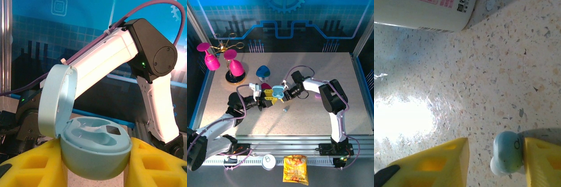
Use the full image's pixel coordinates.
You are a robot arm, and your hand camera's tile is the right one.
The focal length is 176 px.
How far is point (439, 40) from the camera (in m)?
0.15
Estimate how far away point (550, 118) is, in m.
0.09
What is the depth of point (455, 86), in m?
0.14
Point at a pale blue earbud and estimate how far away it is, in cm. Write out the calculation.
Position in the image: (507, 153)
Opposite edges: (505, 131), (507, 174)
Size in the image = √((507 − 505)² + (174 − 131)²) = 43 px
True size ≈ 2.1 cm
Distance from the camera = focal length × true size / size in the image = 176 × 2.1 / 43 = 8.6 cm
